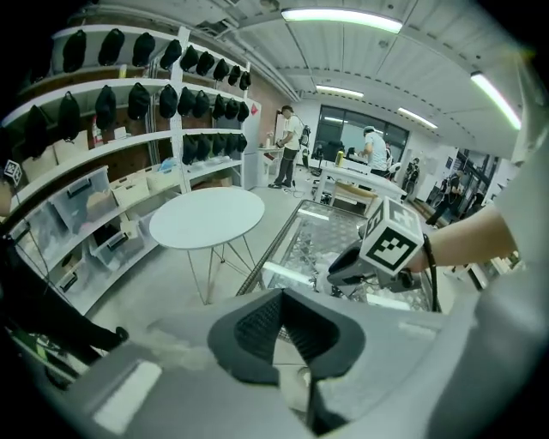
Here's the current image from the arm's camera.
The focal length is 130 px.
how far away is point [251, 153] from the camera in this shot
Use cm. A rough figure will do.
About 187cm from the camera.

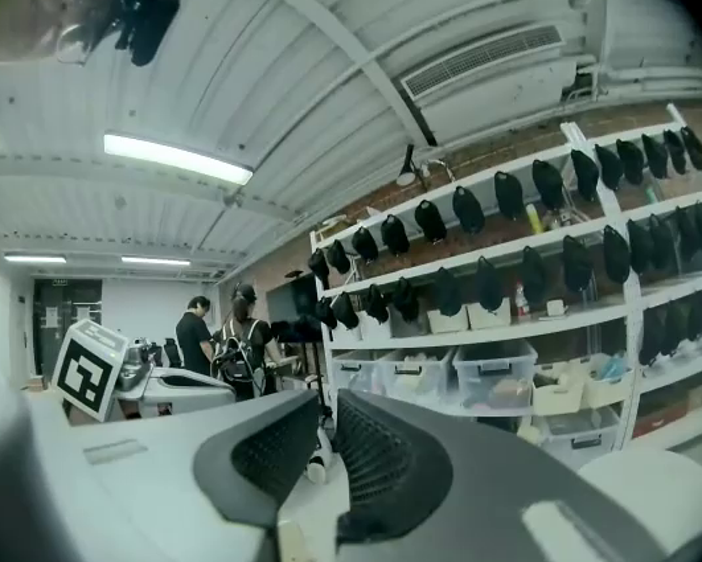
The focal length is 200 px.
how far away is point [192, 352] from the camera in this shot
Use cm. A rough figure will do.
About 154cm from the camera.

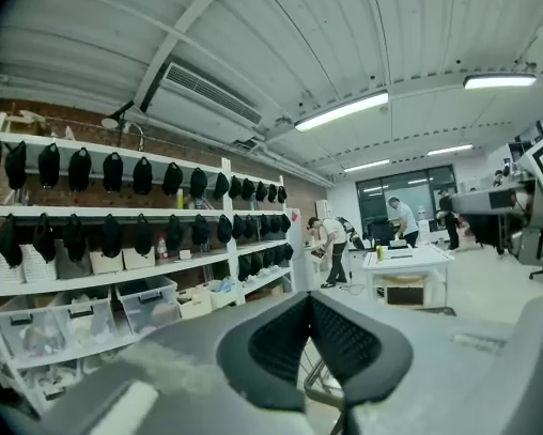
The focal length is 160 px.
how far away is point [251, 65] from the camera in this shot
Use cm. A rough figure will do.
About 126cm from the camera.

